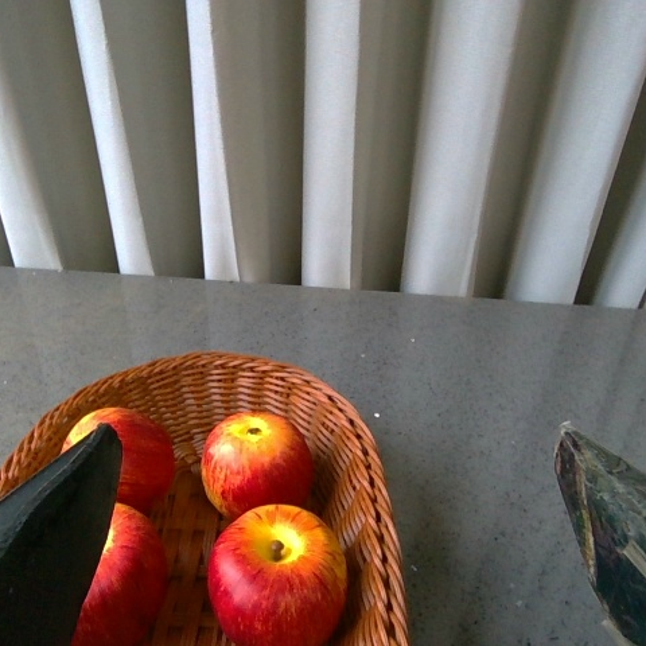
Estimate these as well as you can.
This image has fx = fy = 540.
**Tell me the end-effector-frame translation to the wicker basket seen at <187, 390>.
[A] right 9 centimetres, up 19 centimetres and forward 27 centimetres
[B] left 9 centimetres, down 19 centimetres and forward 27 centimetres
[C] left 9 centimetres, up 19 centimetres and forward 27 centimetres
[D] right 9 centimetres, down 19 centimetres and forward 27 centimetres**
B

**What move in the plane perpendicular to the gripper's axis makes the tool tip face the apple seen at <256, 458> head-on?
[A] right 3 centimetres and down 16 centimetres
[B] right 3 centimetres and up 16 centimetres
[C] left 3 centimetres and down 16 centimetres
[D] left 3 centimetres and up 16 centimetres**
C

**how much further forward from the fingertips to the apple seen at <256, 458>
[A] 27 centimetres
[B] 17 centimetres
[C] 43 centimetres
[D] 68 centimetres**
B

